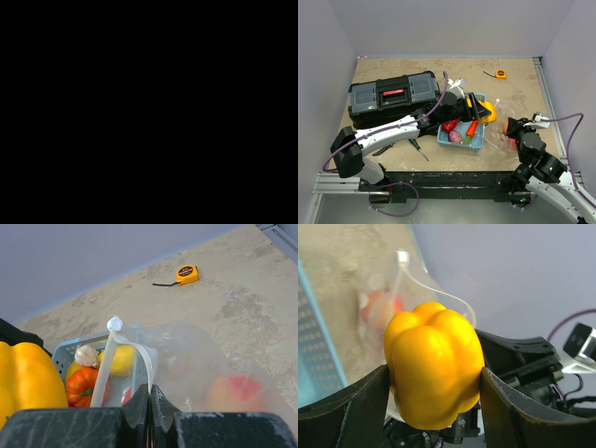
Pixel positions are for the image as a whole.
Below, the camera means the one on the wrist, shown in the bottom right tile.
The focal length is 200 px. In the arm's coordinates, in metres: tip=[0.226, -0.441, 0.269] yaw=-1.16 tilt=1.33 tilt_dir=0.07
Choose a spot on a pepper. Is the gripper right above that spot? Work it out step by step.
Pepper: pixel (433, 364)
Spot straight below the gripper: (299, 385)
Error right in the image ≈ -0.029 m (as if seen from straight overhead; perspective puts the point's pixel right of the landing spot)
Error up in the image ≈ -0.002 m
Image right, in the arm's axes = (cos(yaw), sin(yaw)) = (cos(-1.16), sin(-1.16)) = (0.399, -0.917)
Image up, in the arm's axes = (-sin(yaw), cos(yaw)) = (0.917, 0.399)
Move = error right × image right + error up × image up = -0.029 × (0.399, -0.917) + (-0.002) × (0.917, 0.399) = (-0.013, 0.026) m
New position = tip + move = (0.226, -0.441) + (-0.013, 0.026) = (0.213, -0.415) m
Distance to move = √((-0.013)² + 0.026²) = 0.029 m
Lined up (within 0.02 m)? 0.029 ≥ 0.02, so no
